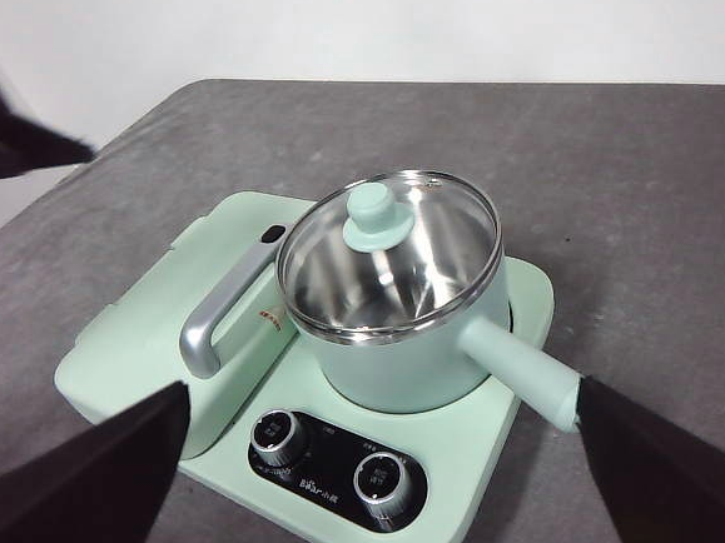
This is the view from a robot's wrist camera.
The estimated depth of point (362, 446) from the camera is 38.0 cm.
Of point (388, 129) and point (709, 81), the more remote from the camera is point (388, 129).
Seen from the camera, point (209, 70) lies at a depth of 104.3 cm.
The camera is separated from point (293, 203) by 54.6 cm.
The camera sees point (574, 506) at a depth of 37.0 cm.
